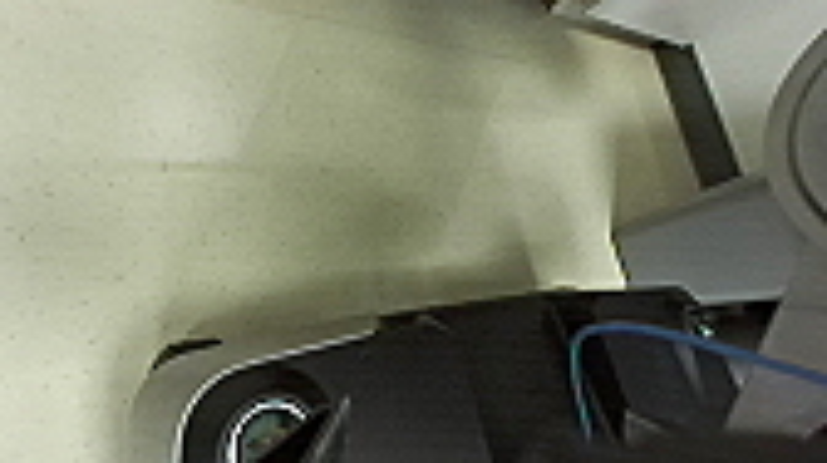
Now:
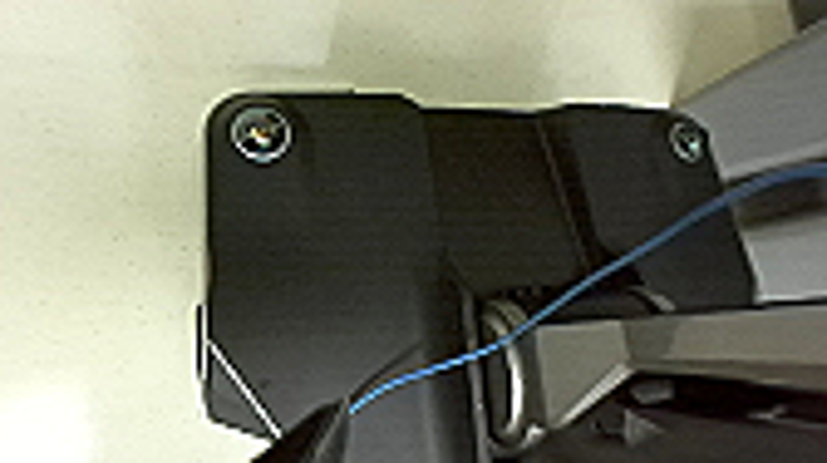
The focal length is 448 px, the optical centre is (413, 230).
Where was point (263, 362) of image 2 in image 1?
out of view
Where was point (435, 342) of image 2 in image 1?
out of view
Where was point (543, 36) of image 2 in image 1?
[500, 169]
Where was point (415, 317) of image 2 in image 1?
out of view
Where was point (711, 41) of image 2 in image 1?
[633, 165]
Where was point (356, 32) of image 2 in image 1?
[316, 177]
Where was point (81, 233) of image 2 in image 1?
out of view
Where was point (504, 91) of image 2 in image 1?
[471, 230]
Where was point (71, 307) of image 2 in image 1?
out of view
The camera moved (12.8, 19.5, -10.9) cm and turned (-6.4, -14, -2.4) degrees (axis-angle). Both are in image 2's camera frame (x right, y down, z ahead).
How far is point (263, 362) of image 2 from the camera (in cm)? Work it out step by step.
Same point in image 1: out of view, so can't triangulate
Depth ~ 39.2 cm
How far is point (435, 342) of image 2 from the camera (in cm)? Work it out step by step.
Same point in image 1: out of view, so can't triangulate
Depth ~ 41.5 cm
